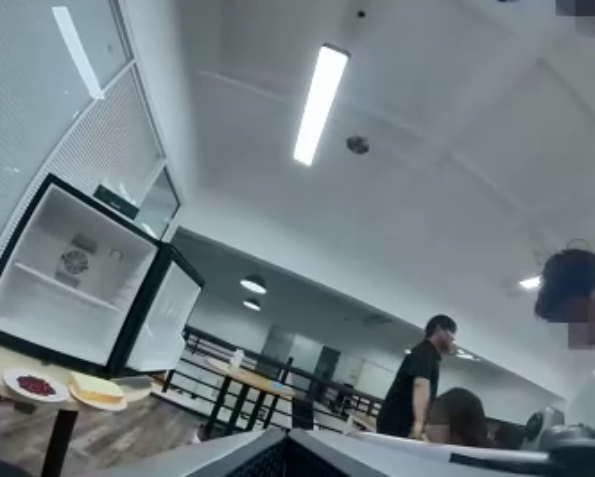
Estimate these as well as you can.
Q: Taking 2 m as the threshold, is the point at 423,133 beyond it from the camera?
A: Yes
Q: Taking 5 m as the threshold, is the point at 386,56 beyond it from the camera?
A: No
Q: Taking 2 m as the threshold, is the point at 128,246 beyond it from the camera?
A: No
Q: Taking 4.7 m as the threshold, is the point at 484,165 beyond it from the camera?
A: No
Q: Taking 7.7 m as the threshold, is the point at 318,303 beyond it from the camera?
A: No
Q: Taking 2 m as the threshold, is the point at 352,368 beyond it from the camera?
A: Yes
